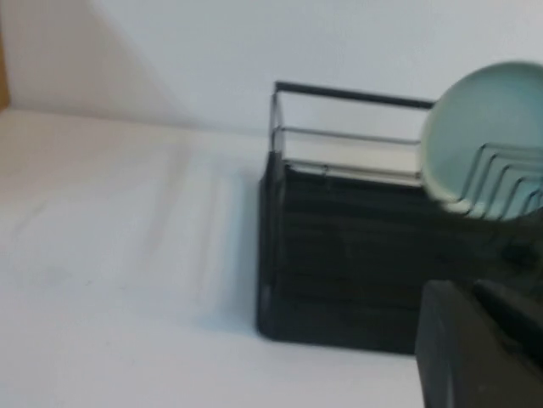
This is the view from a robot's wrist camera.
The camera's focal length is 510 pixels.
1. Checking: how far is pixel (514,387) from my camera right now, in centimeters? Return JSON.
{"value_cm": 7.1}
2. What's the camera depth reading for pixel (512,337), in centimeters? Return JSON.
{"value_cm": 8.8}
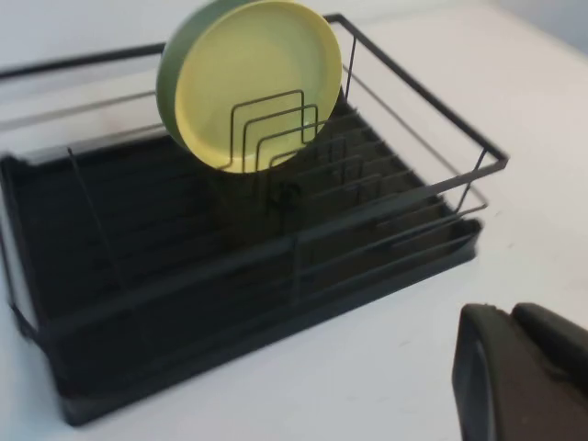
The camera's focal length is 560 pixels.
3. Checking: how far is pixel (537,336) from my camera right now, in centimeters? Return JSON.
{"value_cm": 9.8}
4. What's the camera depth reading for pixel (449,410), in centimeters? Return JSON.
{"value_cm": 41.3}
